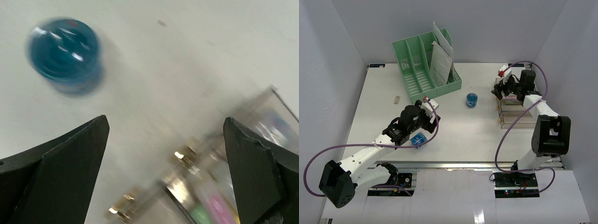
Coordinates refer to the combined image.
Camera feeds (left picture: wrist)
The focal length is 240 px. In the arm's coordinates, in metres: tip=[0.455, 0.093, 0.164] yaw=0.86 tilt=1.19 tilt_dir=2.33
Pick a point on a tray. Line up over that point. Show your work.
Tray: pixel (225, 216)
Going straight down, the gripper lands at: (140, 143)
Error right in the image ≈ 0.091 m
Error up in the image ≈ -0.077 m
Image right, in the arm's axes = (cos(yaw), sin(yaw)) = (cos(0.86), sin(0.86)) = (0.652, 0.758)
Image up, in the arm's axes = (-sin(yaw), cos(yaw)) = (-0.758, 0.652)
Move = error right × image right + error up × image up = 0.091 × (0.652, 0.758) + (-0.077) × (-0.758, 0.652) = (0.118, 0.019) m
Goal = tip + move = (0.455, 0.093) + (0.118, 0.019) = (0.573, 0.112) m
Distance to move = √(0.118² + 0.019²) = 0.120 m
Lined up to begin with (within 0.02 m)? 0.120 ≥ 0.02, so no
